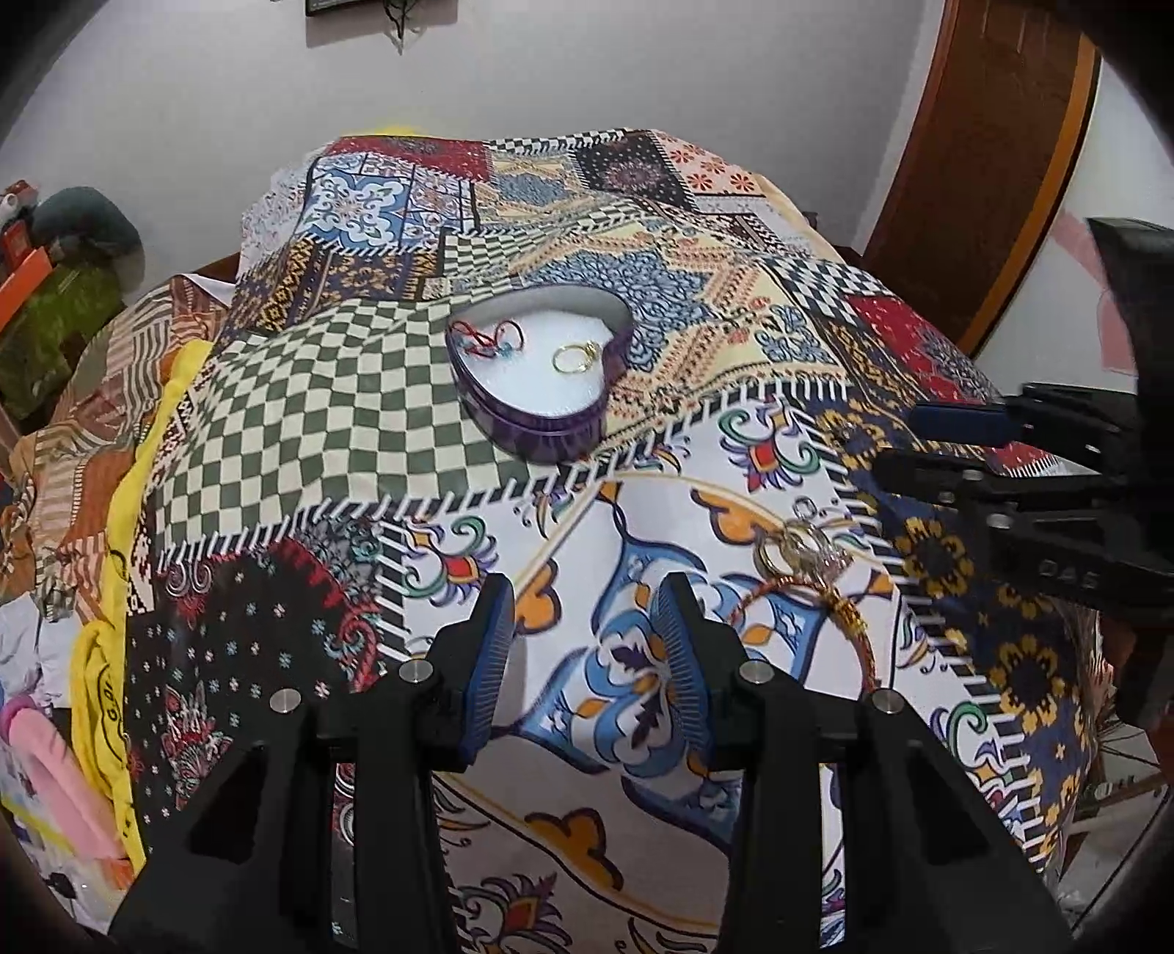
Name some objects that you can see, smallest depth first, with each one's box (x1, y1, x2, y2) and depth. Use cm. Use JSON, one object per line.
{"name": "patchwork patterned cloth", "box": [119, 130, 1092, 954], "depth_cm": 18.8}
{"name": "purple heart-shaped box", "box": [445, 285, 633, 464], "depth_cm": 20.6}
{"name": "yellow fabric", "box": [754, 174, 843, 263], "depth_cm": 58.3}

